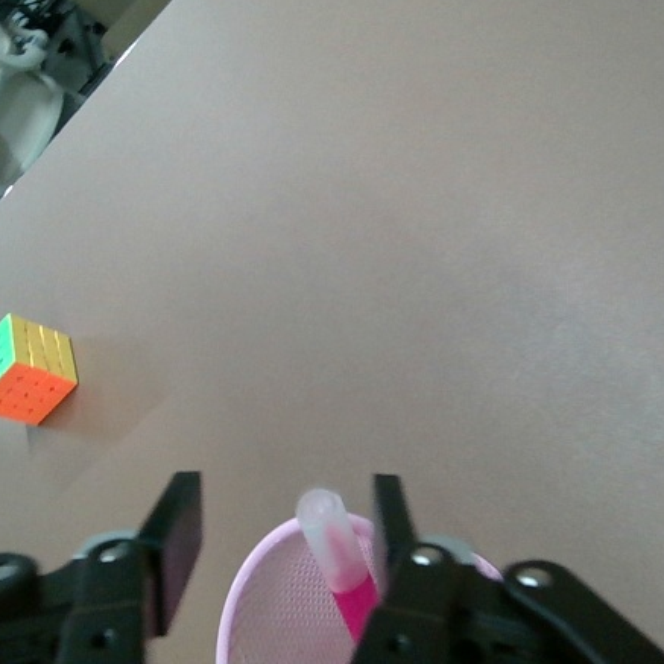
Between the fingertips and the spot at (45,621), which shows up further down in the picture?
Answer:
the spot at (45,621)
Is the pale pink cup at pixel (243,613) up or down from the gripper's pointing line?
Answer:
down
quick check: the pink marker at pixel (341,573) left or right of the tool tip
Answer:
right
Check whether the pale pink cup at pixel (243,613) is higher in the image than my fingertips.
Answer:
no
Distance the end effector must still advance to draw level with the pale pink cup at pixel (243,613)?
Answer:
50 millimetres
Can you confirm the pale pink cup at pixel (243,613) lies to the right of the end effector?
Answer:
no
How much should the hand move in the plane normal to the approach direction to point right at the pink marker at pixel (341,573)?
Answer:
17 millimetres right / 25 millimetres down
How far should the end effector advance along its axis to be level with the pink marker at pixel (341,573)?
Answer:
22 millimetres
